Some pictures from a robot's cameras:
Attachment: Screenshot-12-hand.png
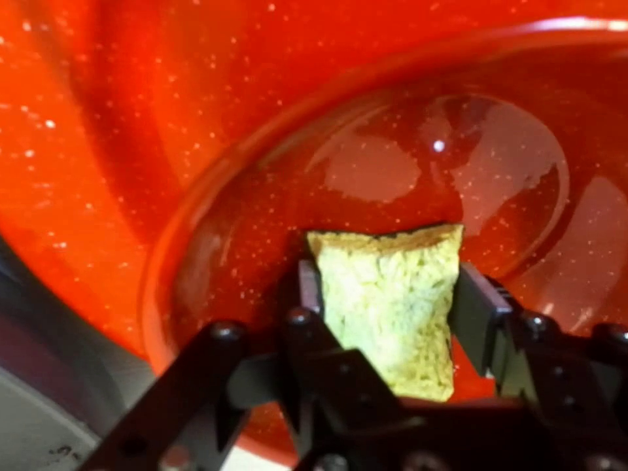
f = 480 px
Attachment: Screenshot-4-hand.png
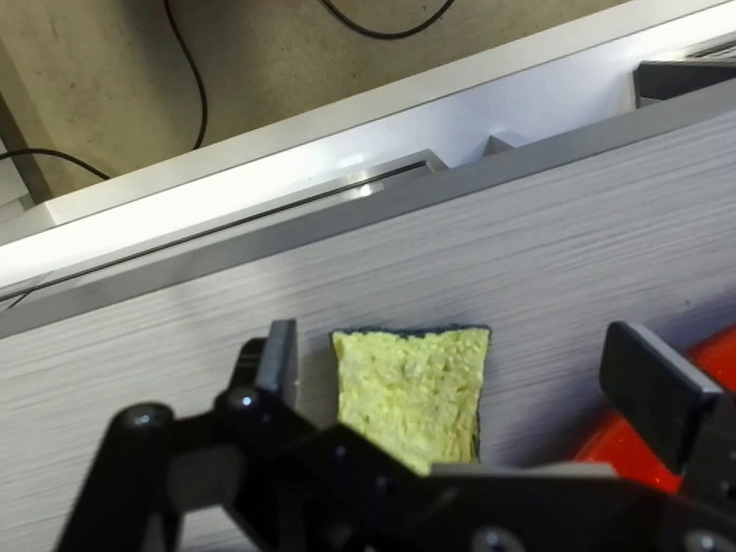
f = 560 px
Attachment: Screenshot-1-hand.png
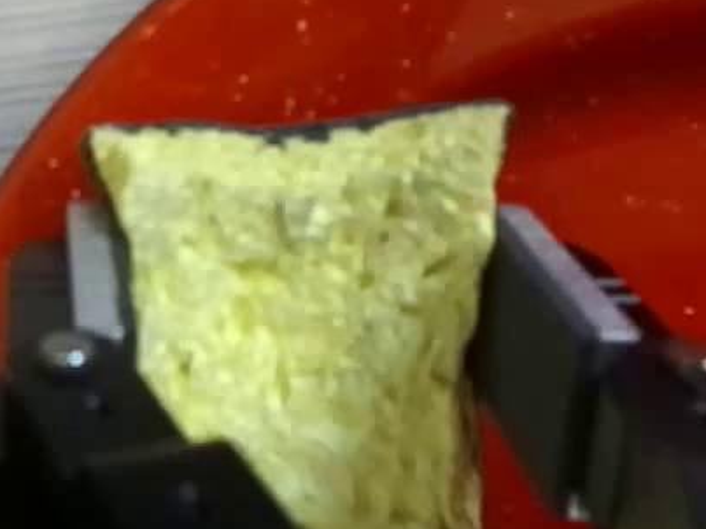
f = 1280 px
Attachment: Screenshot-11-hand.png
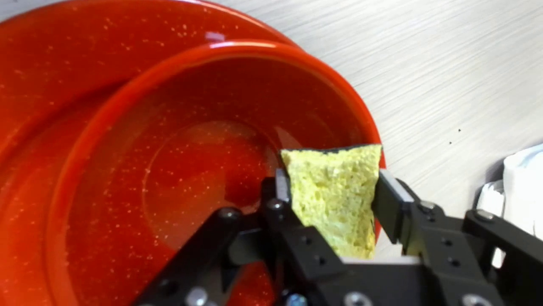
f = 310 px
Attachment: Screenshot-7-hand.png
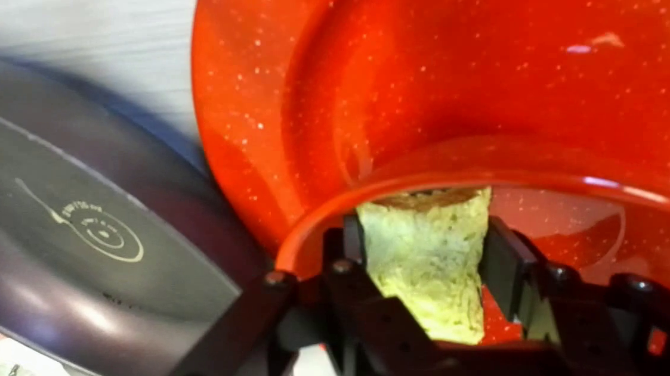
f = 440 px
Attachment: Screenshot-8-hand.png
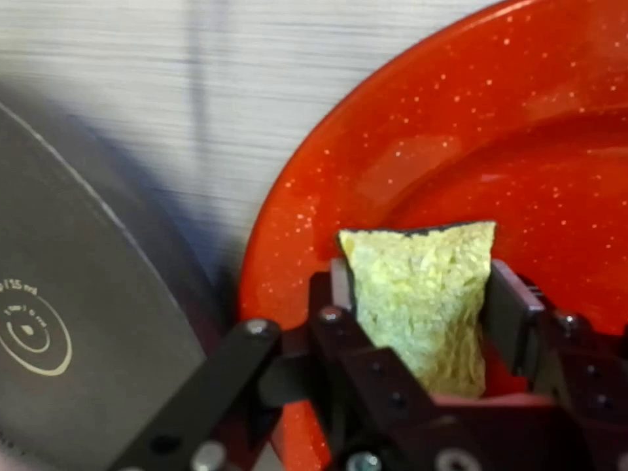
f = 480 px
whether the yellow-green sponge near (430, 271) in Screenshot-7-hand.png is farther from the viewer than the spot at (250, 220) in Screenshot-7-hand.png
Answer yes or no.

No.

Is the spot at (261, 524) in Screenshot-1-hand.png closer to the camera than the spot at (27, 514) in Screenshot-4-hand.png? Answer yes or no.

Yes.

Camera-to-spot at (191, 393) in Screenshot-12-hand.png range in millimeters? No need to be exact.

95 mm.

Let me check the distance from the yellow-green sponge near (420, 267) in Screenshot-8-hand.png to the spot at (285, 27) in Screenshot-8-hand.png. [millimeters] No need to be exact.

91 mm.

